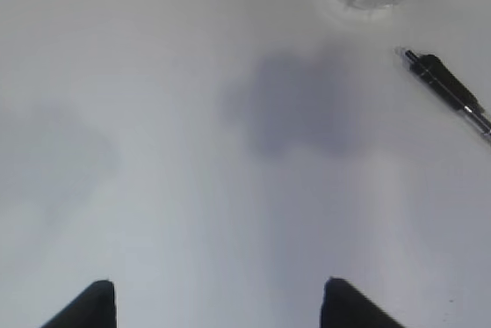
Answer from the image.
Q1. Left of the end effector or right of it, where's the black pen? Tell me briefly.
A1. Right!

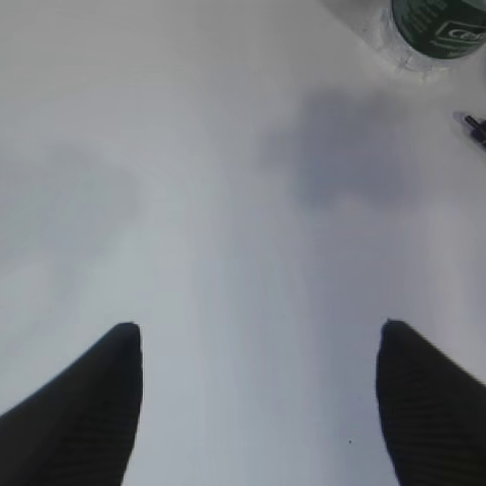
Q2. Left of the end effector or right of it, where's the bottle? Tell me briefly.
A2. Right!

